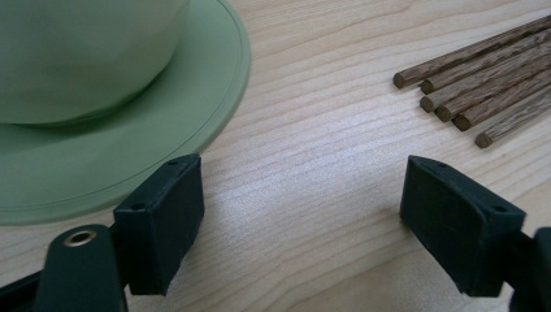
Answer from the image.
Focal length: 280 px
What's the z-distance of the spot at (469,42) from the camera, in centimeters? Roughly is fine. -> 15 cm.
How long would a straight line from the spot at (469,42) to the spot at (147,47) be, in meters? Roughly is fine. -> 0.16 m.
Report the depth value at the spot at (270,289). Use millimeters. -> 91 mm.
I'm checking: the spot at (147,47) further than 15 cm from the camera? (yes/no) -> No.
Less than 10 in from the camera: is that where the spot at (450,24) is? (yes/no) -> Yes.
